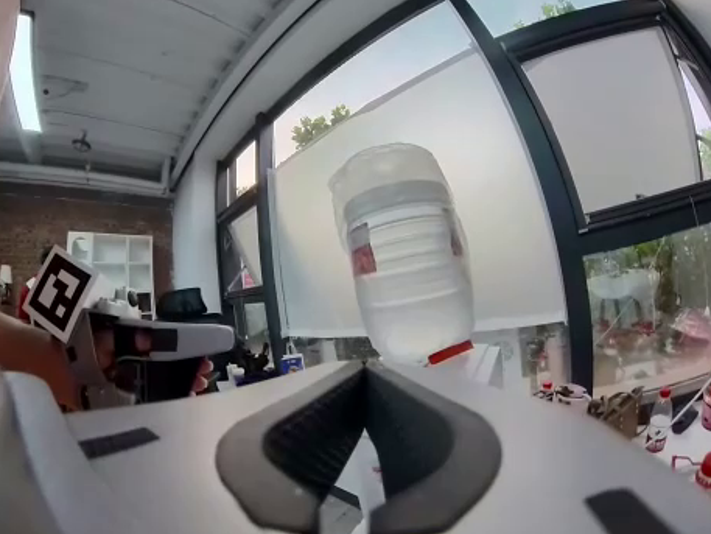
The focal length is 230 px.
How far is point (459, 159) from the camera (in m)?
0.909
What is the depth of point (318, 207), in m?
1.402
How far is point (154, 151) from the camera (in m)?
2.143
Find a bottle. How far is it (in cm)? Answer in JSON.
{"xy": [405, 246], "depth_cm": 42.3}
